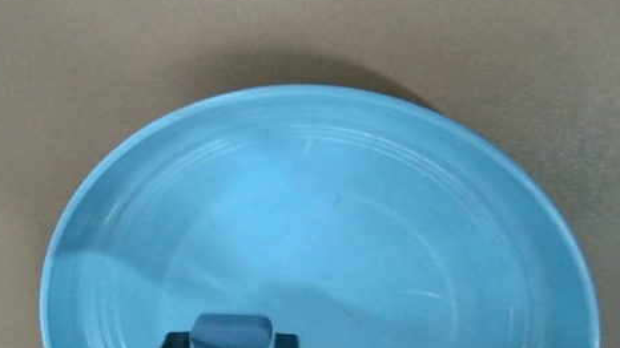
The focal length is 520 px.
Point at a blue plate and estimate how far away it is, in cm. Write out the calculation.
Location: (342, 214)
Opposite edges: (57, 227), (596, 310)
Apparent size = √((596 − 57)² + (310 − 227)²) = 545 px
Real size ≈ 18.2 cm
Distance = focal length × real size ÷ apparent size = 520 × 18.2 ÷ 545 = 17.4 cm
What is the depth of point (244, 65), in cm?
18.0
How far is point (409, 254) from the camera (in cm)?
19.1
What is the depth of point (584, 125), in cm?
17.3
